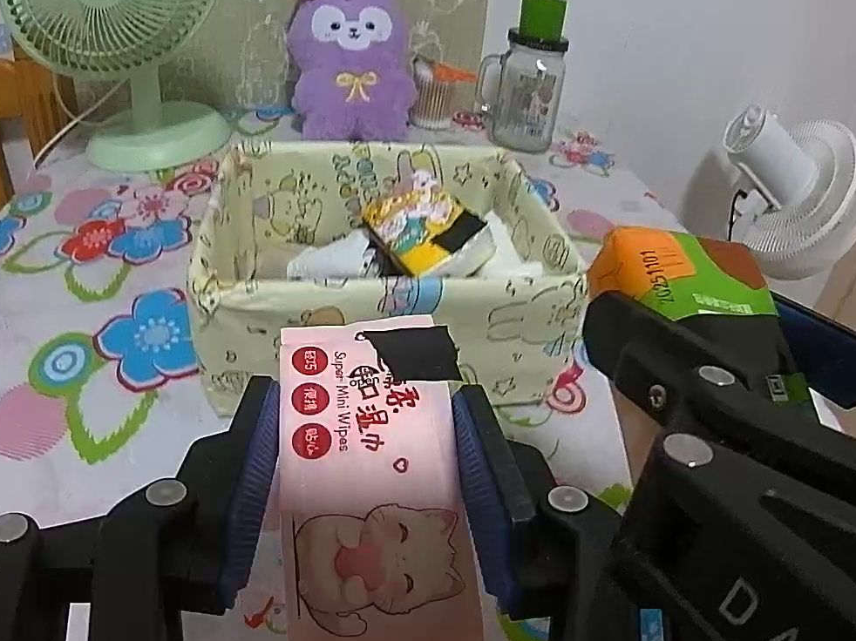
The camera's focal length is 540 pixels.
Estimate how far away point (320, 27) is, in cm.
56.5
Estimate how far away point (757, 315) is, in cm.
10.8
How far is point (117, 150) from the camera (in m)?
0.533
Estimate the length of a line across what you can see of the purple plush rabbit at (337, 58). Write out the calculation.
True size ≈ 12.9 cm
Opposite edges: (295, 62), (408, 53)
Size in the image = √((408 - 295)² + (62 - 53)²) = 113 px
